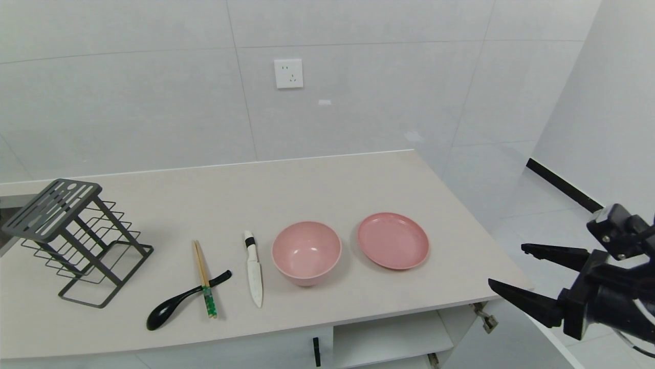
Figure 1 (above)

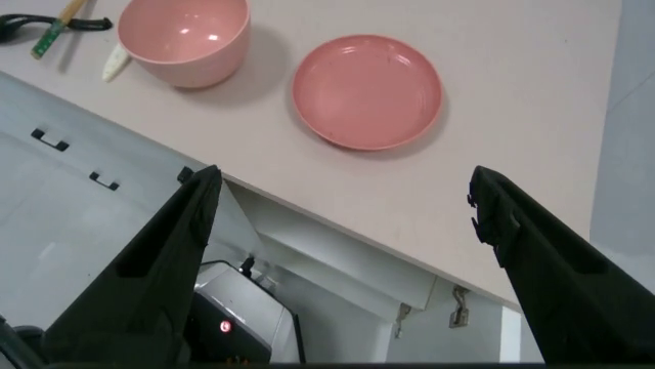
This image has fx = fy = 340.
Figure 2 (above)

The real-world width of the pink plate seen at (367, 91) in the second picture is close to 16 cm.
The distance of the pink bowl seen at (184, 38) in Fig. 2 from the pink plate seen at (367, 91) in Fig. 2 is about 24 cm.
